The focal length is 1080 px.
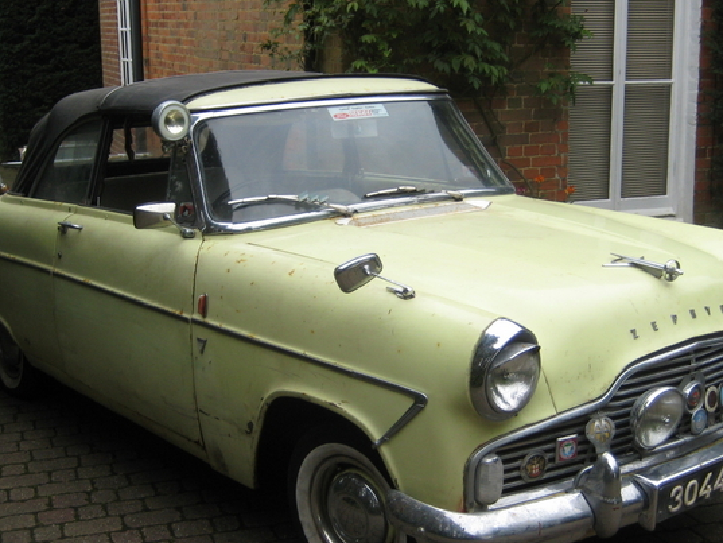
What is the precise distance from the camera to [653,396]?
322 cm

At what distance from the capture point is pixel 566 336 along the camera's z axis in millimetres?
3127

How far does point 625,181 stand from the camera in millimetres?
8313

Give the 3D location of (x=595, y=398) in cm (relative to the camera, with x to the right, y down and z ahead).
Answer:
(68, 37, 311)

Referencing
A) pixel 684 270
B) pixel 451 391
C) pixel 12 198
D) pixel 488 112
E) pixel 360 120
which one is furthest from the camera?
pixel 488 112

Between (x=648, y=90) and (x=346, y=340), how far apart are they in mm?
5699

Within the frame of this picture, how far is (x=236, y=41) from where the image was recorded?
9.22 meters

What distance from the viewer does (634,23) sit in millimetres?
8076

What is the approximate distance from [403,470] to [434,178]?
1.76m

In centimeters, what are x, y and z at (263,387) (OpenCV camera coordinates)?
(-32, 38, 355)

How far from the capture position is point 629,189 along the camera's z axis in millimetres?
8328

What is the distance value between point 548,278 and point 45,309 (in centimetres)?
253

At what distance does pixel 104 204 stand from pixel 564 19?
12.9 ft

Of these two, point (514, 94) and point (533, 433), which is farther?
point (514, 94)

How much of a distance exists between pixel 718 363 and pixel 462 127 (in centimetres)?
176

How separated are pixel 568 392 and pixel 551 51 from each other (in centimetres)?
502

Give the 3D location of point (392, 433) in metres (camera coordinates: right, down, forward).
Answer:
(0.09, 0.46, 3.08)

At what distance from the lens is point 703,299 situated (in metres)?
3.50

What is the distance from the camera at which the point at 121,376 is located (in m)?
4.37

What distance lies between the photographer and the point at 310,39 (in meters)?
7.51

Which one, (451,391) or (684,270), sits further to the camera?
(684,270)

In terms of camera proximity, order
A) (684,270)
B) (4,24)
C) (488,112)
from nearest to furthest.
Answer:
(684,270), (488,112), (4,24)

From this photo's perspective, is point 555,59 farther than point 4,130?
No
